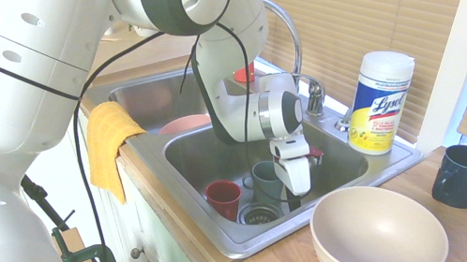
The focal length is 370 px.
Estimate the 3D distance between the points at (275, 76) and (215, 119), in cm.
16.2
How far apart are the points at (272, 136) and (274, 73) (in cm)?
14.4
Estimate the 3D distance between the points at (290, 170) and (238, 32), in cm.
33.6
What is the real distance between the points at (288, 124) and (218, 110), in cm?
13.5
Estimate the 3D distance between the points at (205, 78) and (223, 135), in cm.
15.4
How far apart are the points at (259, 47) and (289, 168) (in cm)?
29.0
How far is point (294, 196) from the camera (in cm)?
85.9
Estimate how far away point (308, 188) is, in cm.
77.3
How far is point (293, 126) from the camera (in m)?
0.718
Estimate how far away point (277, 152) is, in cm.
79.8
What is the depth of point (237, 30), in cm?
50.7
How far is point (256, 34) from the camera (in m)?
0.525
